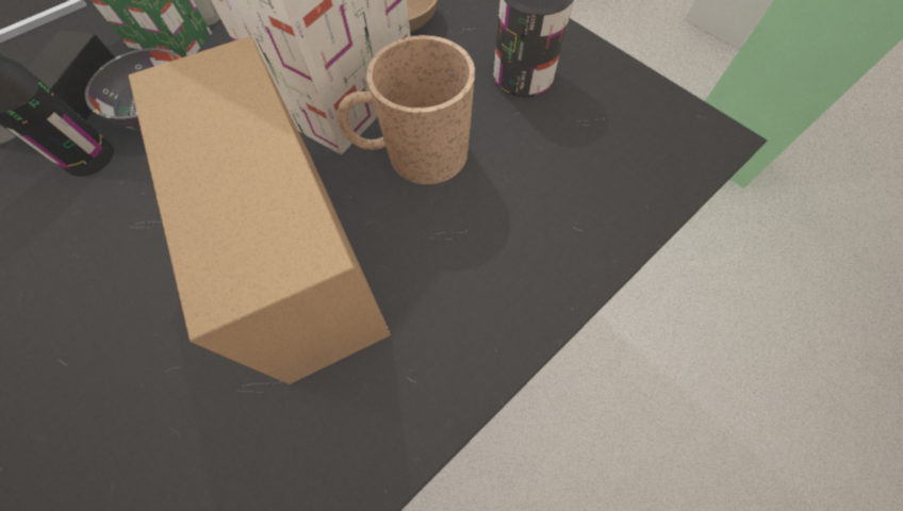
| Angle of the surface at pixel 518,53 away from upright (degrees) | 0 deg |
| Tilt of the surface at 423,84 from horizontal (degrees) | 88 deg |
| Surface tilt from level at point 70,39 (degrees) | 0 deg |
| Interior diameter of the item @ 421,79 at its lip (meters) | 0.086 meters |
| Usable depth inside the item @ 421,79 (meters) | 0.102 meters |
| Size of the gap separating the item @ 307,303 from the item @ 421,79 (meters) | 0.039 meters |
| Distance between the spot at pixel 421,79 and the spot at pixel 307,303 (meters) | 0.277 meters |
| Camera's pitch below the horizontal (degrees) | 64 deg |
